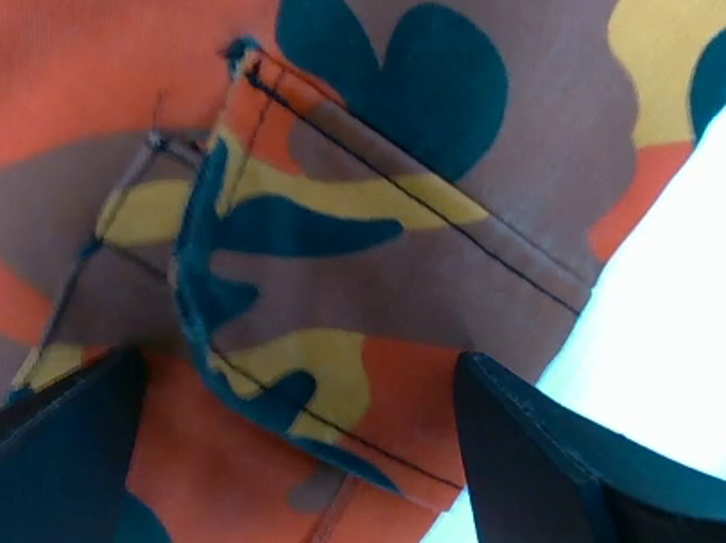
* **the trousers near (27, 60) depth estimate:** 125 mm.
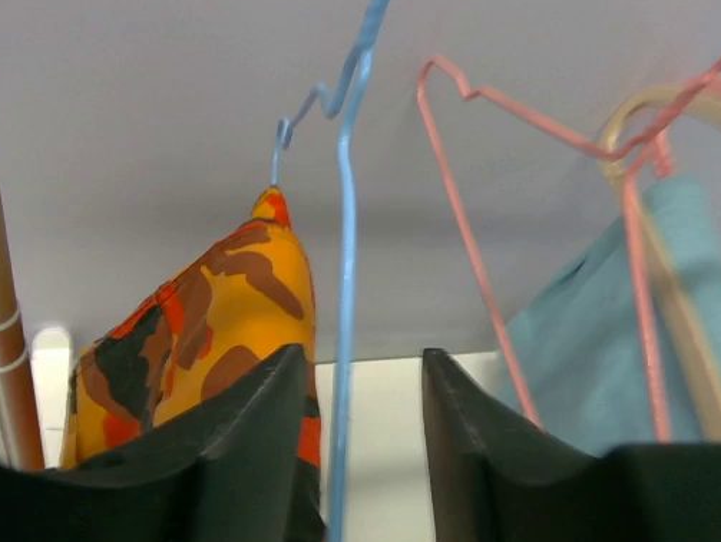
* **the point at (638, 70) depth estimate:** 452 mm.
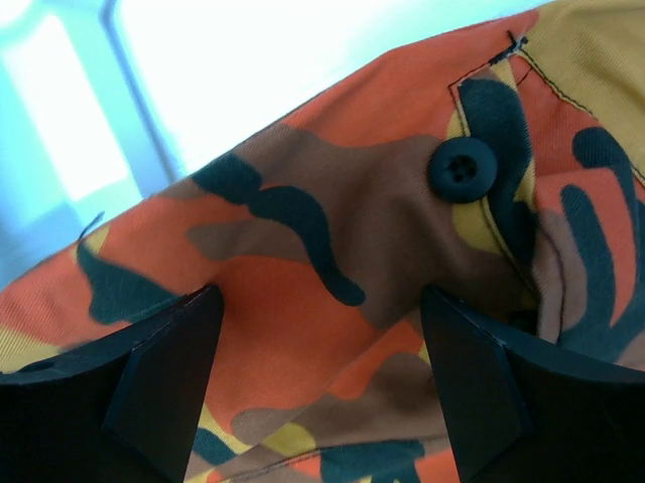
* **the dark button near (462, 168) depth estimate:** 120 mm.
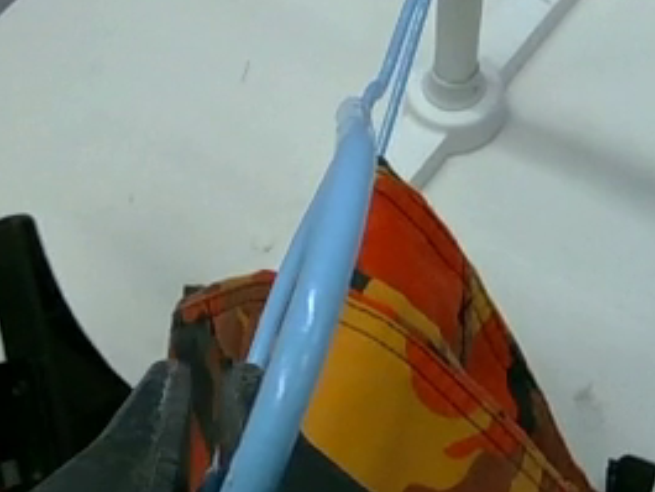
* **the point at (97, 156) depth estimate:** 620 mm.
